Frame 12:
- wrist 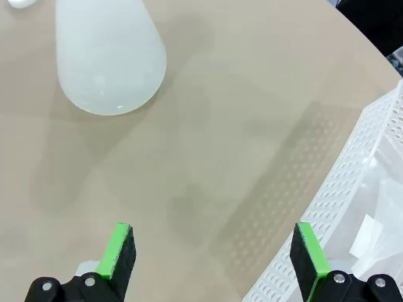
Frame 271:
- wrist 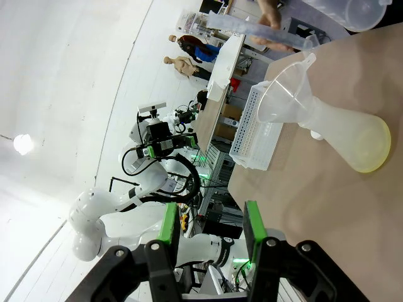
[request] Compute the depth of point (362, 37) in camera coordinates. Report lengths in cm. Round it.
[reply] Around 39 cm.
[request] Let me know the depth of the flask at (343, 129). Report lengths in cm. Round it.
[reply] Around 28 cm.
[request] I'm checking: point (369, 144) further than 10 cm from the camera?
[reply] Yes.
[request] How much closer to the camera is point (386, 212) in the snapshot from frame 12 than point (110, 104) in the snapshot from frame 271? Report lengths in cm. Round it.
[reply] 379 cm.
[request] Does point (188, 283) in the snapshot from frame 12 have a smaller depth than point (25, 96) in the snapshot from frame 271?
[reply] Yes.
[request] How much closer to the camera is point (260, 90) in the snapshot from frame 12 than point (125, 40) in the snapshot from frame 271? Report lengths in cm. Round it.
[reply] 362 cm.
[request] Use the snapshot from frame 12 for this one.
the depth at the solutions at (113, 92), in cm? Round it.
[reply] Around 22 cm.
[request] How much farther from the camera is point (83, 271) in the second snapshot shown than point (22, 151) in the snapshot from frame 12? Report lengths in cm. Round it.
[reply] 210 cm.
